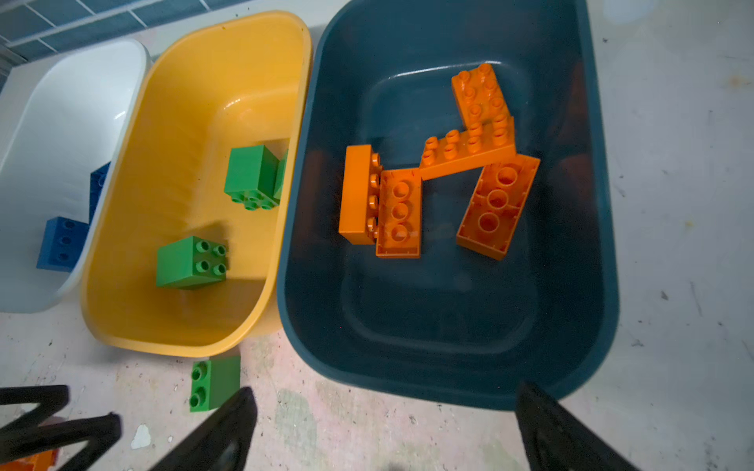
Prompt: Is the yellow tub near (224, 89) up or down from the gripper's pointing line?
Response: up

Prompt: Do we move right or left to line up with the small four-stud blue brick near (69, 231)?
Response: left

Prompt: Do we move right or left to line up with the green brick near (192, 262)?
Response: left

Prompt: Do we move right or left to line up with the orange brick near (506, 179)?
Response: right

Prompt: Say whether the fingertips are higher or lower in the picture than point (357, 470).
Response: higher

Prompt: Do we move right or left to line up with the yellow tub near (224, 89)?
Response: left

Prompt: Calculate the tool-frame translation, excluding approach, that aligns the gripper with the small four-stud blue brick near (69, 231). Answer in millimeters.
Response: 318 millimeters left, 21 millimeters down

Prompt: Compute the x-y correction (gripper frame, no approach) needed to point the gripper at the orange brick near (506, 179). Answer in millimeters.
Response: 84 millimeters right, 45 millimeters up

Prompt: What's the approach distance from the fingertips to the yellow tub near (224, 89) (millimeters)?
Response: about 247 millimeters

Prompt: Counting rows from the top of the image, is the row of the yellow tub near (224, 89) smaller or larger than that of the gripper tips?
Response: smaller

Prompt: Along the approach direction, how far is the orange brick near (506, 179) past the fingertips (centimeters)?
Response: about 11 centimeters

